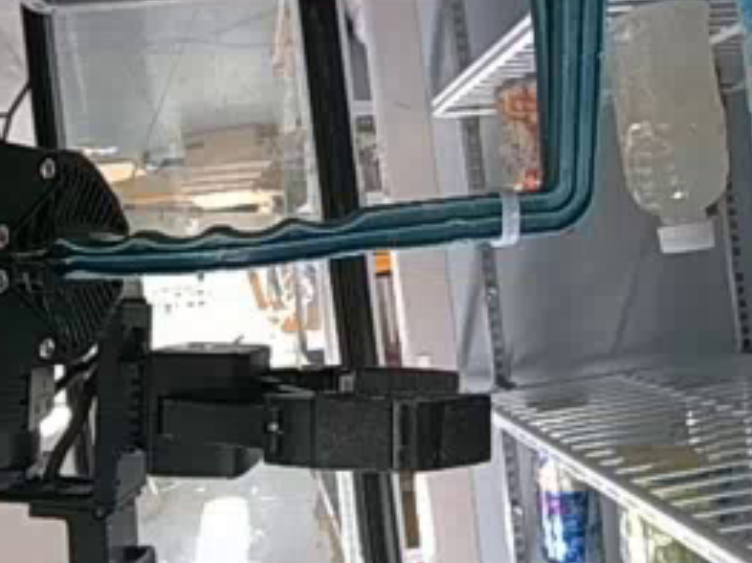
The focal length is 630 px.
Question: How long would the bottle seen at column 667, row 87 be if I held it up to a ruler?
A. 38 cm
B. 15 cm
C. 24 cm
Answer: B

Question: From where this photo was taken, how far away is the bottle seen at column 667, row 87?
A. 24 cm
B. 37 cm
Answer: B

